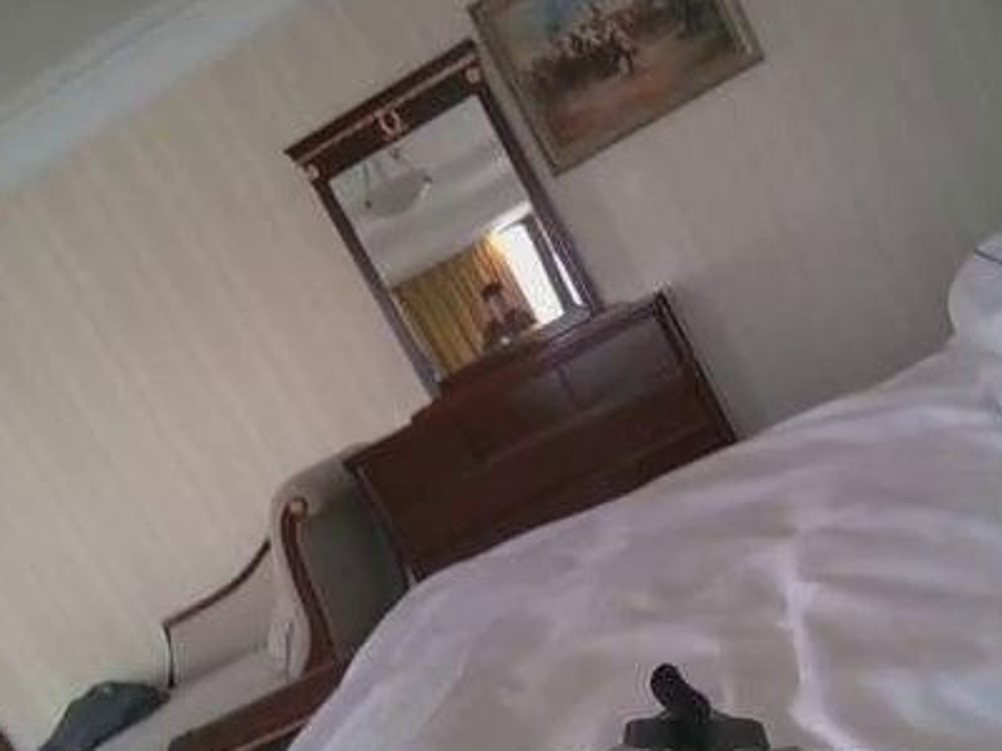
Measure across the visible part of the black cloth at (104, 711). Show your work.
Physical size ≈ 44.1 cm
Edges: (42, 749), (147, 685)
Apparent size = √((147 − 42)² + (749 − 685)²) = 123 px
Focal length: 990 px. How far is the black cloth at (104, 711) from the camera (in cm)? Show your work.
Distance = focal length × physical size ÷ apparent size = 990 × 44.1 ÷ 123 = 355.0 cm
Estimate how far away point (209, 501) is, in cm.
371.7
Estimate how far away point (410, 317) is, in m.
3.465
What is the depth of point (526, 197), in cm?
334.2
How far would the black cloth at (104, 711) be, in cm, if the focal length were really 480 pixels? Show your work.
Distance = focal length × physical size ÷ apparent size = 480 × 44.1 ÷ 123 = 172.1 cm
